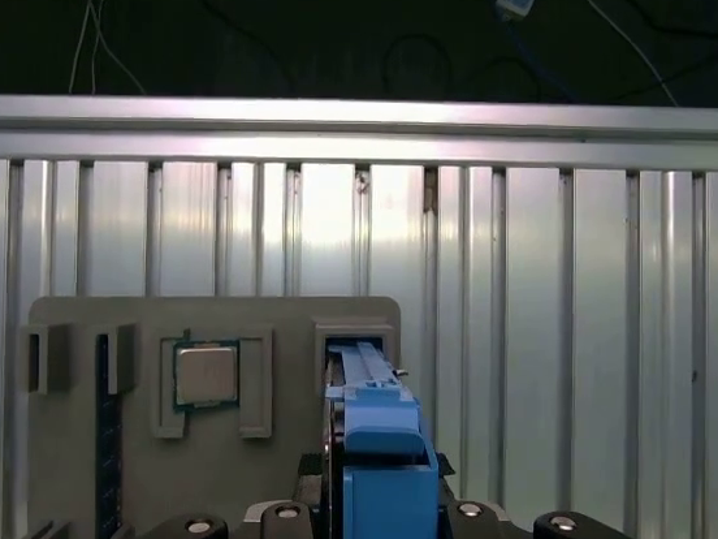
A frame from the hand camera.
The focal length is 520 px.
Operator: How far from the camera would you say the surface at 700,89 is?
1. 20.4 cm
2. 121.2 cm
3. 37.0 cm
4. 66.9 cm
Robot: 2. 121.2 cm
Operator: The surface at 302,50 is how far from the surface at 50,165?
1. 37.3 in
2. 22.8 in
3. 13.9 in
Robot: 1. 37.3 in
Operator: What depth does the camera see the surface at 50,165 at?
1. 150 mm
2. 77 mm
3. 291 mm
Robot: 3. 291 mm
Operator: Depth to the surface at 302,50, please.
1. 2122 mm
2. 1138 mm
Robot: 2. 1138 mm
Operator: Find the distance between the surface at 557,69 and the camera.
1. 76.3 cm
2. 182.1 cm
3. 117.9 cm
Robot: 3. 117.9 cm
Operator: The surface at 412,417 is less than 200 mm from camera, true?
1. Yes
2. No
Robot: 1. Yes
